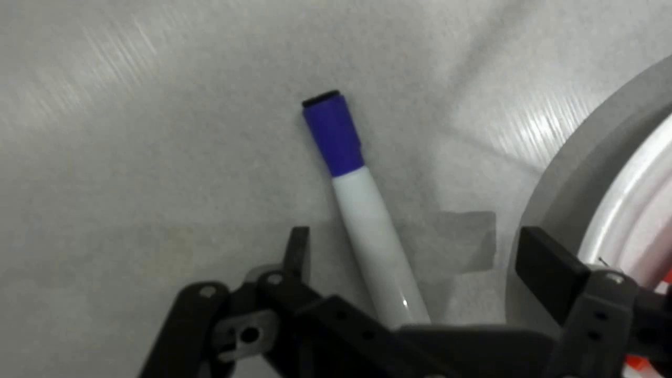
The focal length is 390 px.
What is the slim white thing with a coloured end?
It is a marker pen.

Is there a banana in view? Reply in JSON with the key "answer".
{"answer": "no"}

Estimate the distance between the camera and the spot at (196, 110). Answer in mm. Return JSON.
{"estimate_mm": 164}

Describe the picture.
A white marker with a bluish-purple cap lies on a shiny grey surface, with black gripper fingers at the bottom and part of a round white object with something red in it at the right edge.

